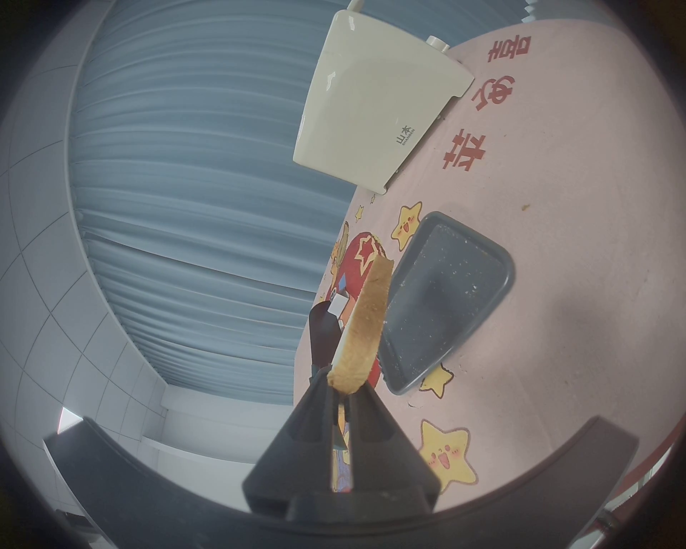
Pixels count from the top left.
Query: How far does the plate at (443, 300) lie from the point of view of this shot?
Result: 13.7 cm.
